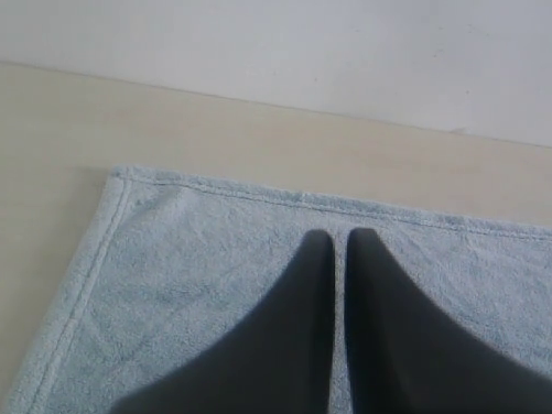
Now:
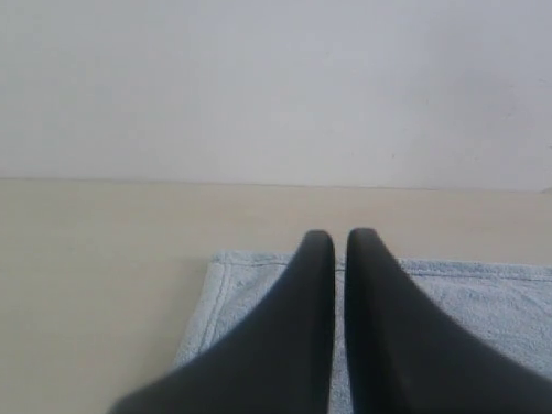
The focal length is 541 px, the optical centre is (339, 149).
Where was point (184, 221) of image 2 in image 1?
[84, 124]
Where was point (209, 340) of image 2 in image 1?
[100, 264]
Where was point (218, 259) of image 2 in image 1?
[118, 173]
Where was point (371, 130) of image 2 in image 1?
[296, 51]
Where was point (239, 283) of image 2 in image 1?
[138, 202]
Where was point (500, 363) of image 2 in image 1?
on the gripper
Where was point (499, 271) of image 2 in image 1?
[394, 213]
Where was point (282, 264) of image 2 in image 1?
[185, 186]
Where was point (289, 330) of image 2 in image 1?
on the gripper
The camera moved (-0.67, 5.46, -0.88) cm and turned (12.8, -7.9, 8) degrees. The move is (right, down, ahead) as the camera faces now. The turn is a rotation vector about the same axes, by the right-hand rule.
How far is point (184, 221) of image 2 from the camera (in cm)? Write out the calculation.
Same point in image 1: (84, 124)
Lens distortion: small
Without the rotation = (84, 124) rotated by (-12.8, 7.9, -8) degrees = (173, 274)
Disparity in y = 274 - 221 = 53 px
Pixels from centre = 274 - 149 = 125 px
Depth = (focal length × move down - pixels from centre × move ahead) / disparity = (541 × 5.46 - 125 × (-0.88)) / 53 = (2953.86 - (-110)) / 53 = 3063.86 / 53 = 57.8 cm
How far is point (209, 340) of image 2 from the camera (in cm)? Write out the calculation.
Same point in image 1: (100, 264)
Lens distortion: small
Without the rotation = (100, 264) rotated by (-12.8, 7.9, -8) degrees = (196, 419)
Disparity in y = 419 - 340 = 79 px
Pixels from centre = 419 - 149 = 270 px
Depth = (focal length × move down - pixels from centre × move ahead) / disparity = (541 × 5.46 - 270 × (-0.88)) / 79 = (2953.86 - (-237.6)) / 79 = 3191.46 / 79 = 40.4 cm
